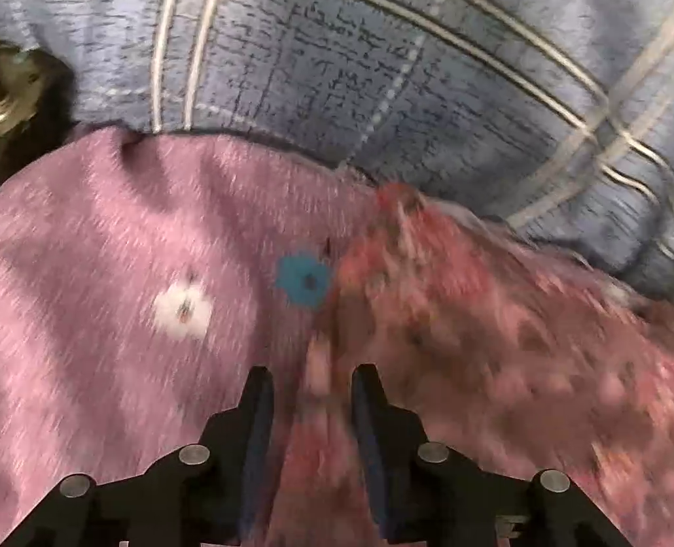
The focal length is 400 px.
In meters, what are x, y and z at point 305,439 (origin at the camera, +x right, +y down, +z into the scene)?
(-0.008, 0.047, 0.107)

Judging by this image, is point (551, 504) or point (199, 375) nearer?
point (551, 504)

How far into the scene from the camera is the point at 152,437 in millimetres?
102

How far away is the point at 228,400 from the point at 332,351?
35 millimetres

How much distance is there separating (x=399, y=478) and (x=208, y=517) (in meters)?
0.037

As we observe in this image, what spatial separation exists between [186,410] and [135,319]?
34 mm

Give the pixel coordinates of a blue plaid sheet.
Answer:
(338, 25)

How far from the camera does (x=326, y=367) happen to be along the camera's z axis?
4.63 inches

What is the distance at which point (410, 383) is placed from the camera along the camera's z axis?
0.118 meters

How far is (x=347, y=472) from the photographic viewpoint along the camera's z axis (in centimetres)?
10.2

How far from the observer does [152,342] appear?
115mm

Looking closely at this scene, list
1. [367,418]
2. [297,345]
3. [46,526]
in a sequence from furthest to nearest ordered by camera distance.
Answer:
[297,345] → [367,418] → [46,526]

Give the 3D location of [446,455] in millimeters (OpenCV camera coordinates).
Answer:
(23, 37, 74)

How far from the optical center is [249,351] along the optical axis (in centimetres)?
12.1

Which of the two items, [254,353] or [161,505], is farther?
[254,353]

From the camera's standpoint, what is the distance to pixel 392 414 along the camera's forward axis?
0.089 meters

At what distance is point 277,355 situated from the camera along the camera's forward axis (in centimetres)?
12.3

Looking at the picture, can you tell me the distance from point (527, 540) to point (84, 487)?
3.36 inches
